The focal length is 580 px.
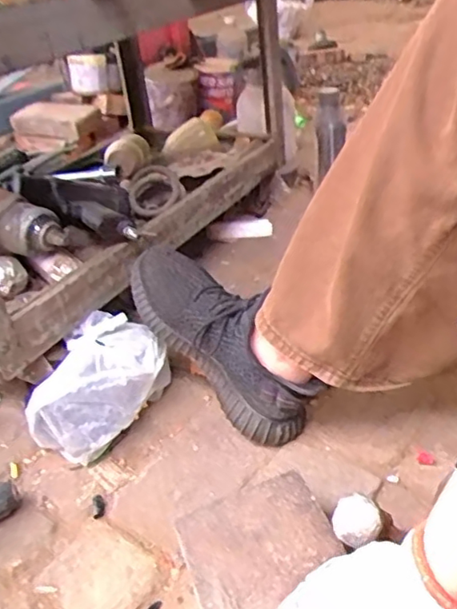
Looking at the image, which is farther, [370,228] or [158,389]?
[158,389]

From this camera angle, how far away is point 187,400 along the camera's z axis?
0.70 meters

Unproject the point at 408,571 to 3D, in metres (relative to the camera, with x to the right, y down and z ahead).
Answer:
(0.107, 0.158, 0.351)

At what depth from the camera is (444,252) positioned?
1.476ft

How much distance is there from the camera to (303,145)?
4.816 ft

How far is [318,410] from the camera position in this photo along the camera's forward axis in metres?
0.66

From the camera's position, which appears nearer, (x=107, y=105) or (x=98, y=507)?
(x=98, y=507)

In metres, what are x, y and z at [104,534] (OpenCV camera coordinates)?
(-0.117, 0.217, 0.558)

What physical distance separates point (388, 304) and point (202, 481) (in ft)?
0.87

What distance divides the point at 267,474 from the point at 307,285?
0.21 meters

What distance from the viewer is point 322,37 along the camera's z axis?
7.740ft

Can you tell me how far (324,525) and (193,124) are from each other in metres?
0.82

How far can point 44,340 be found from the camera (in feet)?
2.16

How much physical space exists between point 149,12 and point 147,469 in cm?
55.3

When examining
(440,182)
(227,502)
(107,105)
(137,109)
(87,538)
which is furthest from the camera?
(107,105)

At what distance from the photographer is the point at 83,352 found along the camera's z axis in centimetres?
64.2

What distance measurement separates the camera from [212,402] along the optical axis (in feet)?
2.26

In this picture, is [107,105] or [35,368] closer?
[35,368]

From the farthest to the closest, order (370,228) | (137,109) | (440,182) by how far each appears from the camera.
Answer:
(137,109)
(370,228)
(440,182)

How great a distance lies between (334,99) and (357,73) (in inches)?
44.89

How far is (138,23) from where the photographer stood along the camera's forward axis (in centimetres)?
70.1

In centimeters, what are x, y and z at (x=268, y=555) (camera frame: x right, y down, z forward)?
(3.1, 19.6, 46.4)

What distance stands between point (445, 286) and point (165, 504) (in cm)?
33.7
